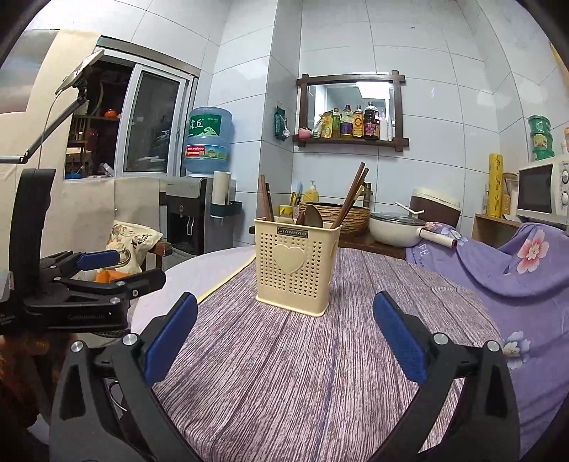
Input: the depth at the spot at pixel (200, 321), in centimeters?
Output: I'd say 31.0 centimeters.
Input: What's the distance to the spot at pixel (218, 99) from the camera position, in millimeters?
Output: Close to 1269 millimeters.
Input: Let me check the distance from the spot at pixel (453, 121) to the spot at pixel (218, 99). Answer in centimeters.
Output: approx 158.2 centimeters
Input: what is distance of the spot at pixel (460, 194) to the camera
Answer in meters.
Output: The depth is 1.017 meters.
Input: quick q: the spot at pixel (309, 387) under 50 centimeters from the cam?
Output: Yes
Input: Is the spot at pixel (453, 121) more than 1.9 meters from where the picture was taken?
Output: No
